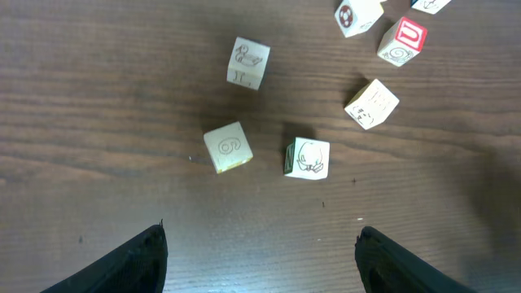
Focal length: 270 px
Moving forward 0.1 metres along where it's aimed, does the hand stay short of the pale block at column 404, row 37? yes
How far must the end effector travel sideways and vertically to aim directly at the pale block at column 404, row 37? 0.139 metres right, 0.056 metres up
How far does the inked block at column 306, row 166 sit to either side of the jaws? 0.036 metres right
find the forward offset of the inked block at column 306, row 166 from the fingertips along the approach axis 0.115 metres
